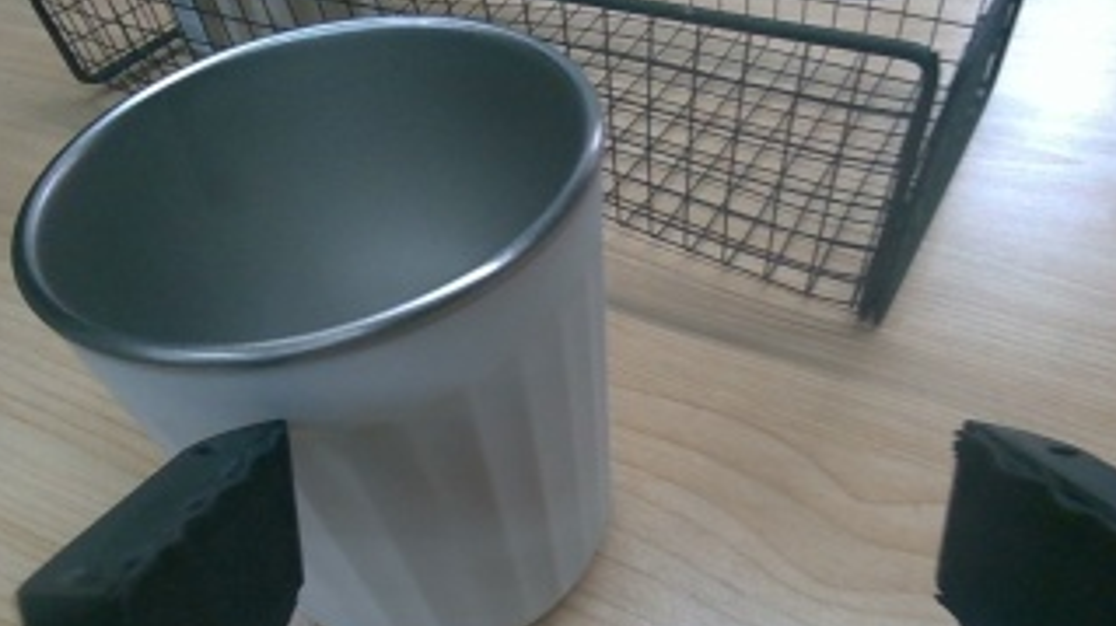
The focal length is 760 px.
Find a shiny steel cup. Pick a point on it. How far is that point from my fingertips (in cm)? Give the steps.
Where the fingertips would meet: at (611, 456), depth ≈ 11.2 cm
Shiny steel cup: at (309, 239), depth ≈ 15.7 cm
Ahead = object depth - fingertip depth = 15.7 - 11.2 = 4.5 cm
Right of the fingertips ≈ -5.9 cm
Down from the fingertips ≈ -4.2 cm
Distance = sqrt(ahead^2 + right^2 + down^2) = sqrt(4.5^2 + (-5.9)^2 + (-4.2)^2) = 8.5 cm
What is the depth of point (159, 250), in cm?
13.2
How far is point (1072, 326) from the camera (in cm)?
20.8
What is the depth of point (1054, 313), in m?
0.212
